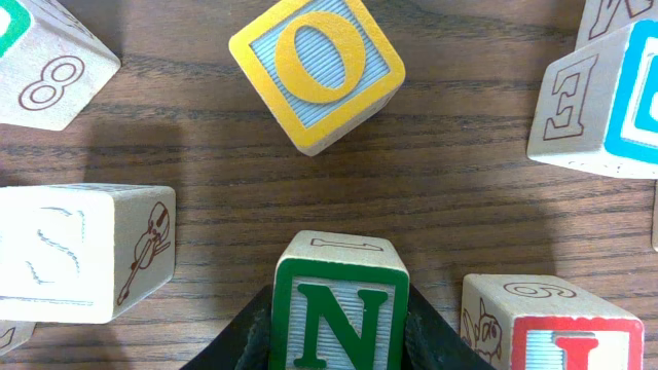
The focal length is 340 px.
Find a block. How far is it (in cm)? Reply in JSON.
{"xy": [321, 63], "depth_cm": 7.2}
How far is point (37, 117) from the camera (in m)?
0.092
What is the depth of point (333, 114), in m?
0.072
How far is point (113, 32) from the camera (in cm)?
10.2
